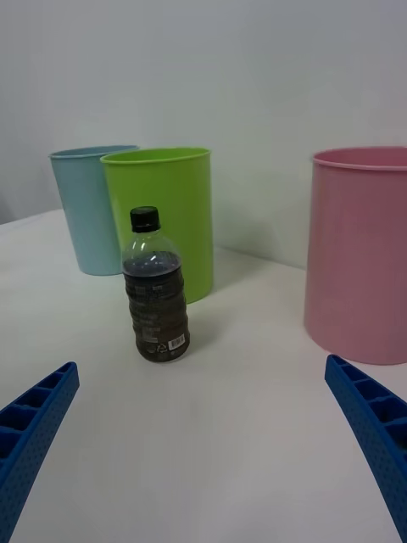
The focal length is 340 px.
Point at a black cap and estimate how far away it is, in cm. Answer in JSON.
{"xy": [147, 217], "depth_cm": 34.6}
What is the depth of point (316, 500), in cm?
25.5
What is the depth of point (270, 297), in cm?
53.3
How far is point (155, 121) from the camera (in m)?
0.711
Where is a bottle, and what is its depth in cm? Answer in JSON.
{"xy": [152, 270], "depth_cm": 35.6}
